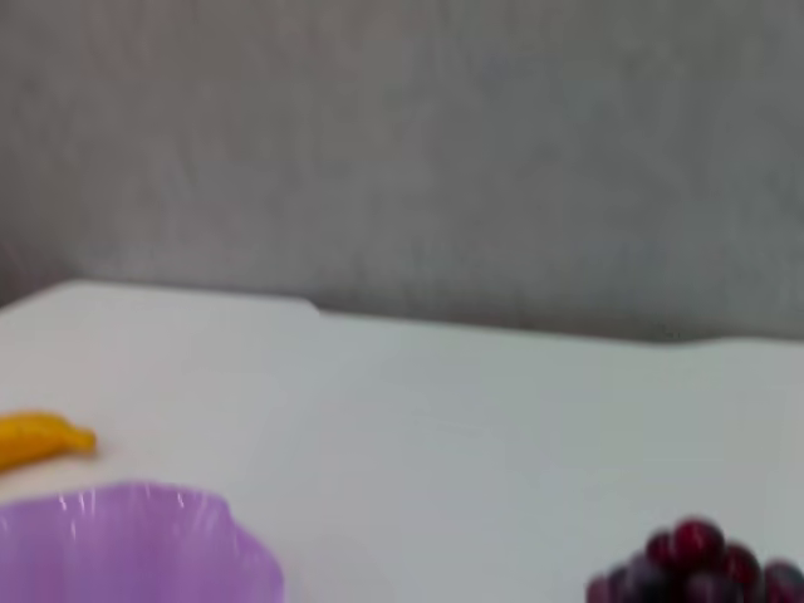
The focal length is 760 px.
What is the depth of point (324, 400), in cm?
54.4
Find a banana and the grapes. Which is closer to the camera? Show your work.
Banana: pixel (40, 440), depth ≈ 51.8 cm
Grapes: pixel (697, 563), depth ≈ 25.3 cm
Comparison: 25.3 < 51.8
Answer: grapes
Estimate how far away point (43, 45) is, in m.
0.787
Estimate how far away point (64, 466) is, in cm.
51.6
